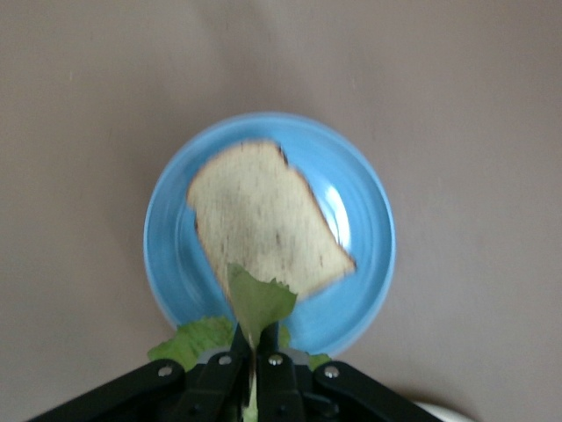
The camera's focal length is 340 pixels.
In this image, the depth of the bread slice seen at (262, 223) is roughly 0.26 metres.
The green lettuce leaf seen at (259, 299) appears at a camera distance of 0.14 metres.
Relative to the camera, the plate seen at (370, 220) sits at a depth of 0.26 metres.
